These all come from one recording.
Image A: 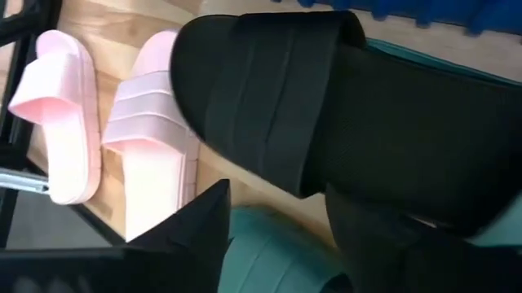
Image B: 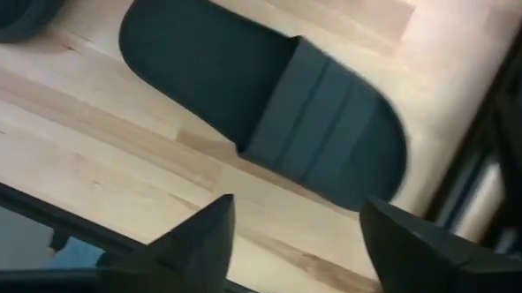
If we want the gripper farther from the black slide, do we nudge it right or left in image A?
left
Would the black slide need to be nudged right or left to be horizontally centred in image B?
right
